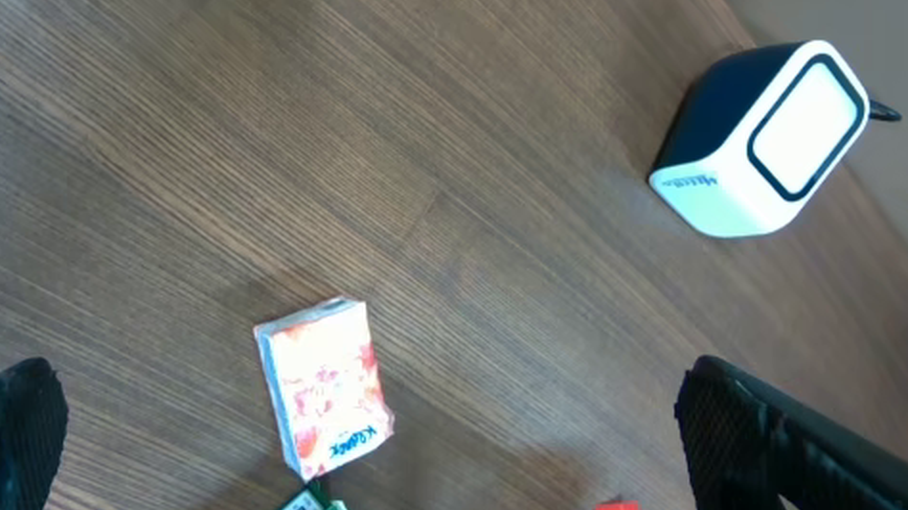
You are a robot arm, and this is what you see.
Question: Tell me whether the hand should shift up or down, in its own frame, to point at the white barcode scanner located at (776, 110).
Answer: down

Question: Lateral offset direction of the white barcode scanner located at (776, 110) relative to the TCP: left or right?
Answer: right

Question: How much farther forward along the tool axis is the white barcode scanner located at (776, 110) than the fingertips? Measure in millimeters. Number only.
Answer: 299

